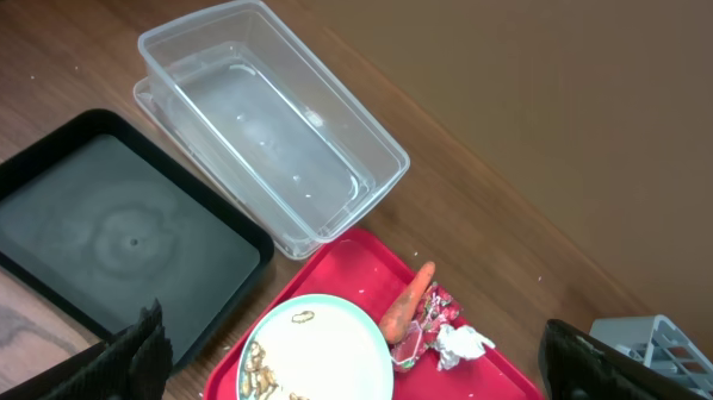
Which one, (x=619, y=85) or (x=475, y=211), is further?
(x=475, y=211)

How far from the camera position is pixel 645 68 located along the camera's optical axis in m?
0.507

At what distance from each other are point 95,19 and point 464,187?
613 millimetres

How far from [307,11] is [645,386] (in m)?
0.760

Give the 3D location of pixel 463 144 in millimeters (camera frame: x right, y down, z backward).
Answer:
(200, -104, -727)

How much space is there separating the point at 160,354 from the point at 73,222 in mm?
416

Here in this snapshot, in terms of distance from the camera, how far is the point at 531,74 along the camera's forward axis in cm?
58.8

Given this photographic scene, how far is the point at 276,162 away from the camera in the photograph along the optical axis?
1.791 ft

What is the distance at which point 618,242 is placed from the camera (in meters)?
0.694

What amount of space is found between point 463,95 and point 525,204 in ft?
0.783

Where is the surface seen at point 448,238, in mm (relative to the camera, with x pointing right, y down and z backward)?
(148, 62, -621)

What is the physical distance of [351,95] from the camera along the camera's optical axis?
1.698ft

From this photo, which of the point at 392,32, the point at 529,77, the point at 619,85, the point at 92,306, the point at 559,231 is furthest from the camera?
the point at 559,231

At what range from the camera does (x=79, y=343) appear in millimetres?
376

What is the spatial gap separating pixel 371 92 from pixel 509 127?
247mm

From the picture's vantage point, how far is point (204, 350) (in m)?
0.414

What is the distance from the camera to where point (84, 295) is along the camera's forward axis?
0.393m

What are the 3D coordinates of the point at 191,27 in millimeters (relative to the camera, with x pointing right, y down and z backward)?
(-203, -212, -474)

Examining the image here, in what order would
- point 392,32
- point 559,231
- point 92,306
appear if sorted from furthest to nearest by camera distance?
point 559,231 → point 392,32 → point 92,306

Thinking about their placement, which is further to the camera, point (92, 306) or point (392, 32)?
point (392, 32)

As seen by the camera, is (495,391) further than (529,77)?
No

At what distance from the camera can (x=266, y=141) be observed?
0.555 meters

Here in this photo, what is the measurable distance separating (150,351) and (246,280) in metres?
0.387
